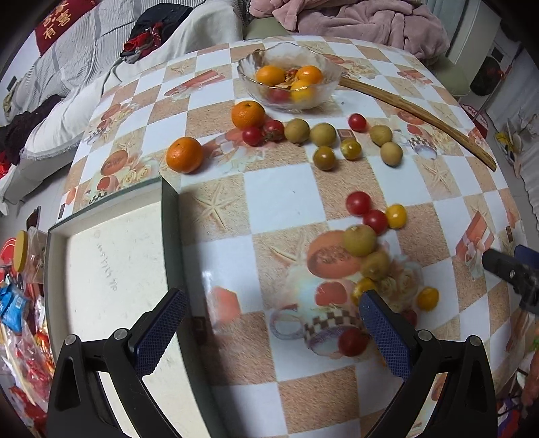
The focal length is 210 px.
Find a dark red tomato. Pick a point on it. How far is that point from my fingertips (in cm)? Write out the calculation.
Where the fingertips would meet: pixel (270, 284), depth ≈ 13.1 cm
Dark red tomato: pixel (358, 201), depth ≈ 16.2 cm
Forward = object depth − fingertip depth = 16.2 − 13.1 = 3.1 cm
Right of the fingertips ≈ 7.3 cm
Down from the fingertips ≈ -5.8 cm
Distance = √(forward² + right² + down²) = √(3.1² + 7.3² + (-5.8)²) = 9.8 cm
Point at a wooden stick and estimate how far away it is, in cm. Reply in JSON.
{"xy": [366, 89], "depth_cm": 22.8}
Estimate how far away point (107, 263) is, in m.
0.169
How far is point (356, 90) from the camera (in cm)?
23.5
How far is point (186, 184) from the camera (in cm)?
19.6
